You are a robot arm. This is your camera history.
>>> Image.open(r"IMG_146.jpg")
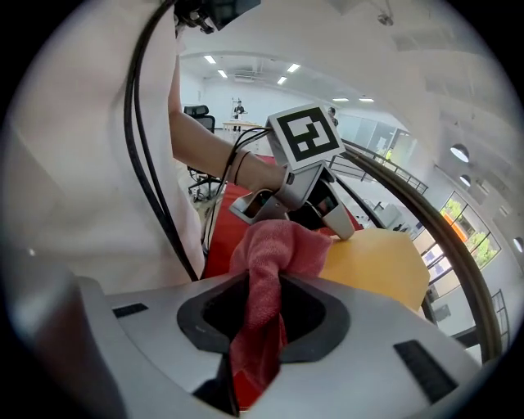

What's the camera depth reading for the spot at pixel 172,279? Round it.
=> Estimated at 14 centimetres.
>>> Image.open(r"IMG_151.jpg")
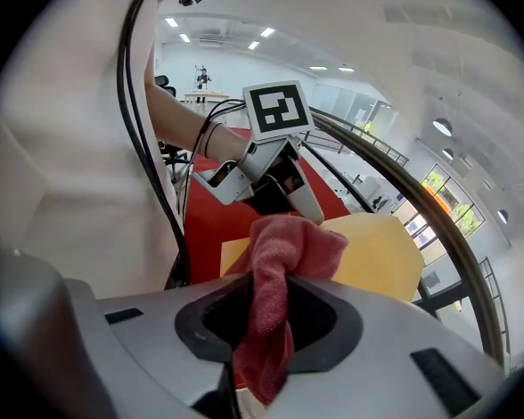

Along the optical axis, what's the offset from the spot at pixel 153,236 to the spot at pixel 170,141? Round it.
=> 4 centimetres more distance.
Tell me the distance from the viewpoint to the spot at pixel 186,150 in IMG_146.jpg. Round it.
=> That's 17 centimetres.
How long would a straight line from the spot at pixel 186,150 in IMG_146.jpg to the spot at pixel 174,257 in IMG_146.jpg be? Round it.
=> 17 centimetres
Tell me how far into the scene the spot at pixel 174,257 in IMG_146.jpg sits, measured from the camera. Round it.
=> Its depth is about 15 centimetres.
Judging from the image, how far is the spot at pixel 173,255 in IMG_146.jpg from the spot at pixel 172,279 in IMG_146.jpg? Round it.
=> Approximately 4 centimetres.
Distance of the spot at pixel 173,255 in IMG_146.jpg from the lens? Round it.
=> Around 14 centimetres.
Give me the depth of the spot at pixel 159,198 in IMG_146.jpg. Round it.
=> The depth is 12 centimetres.
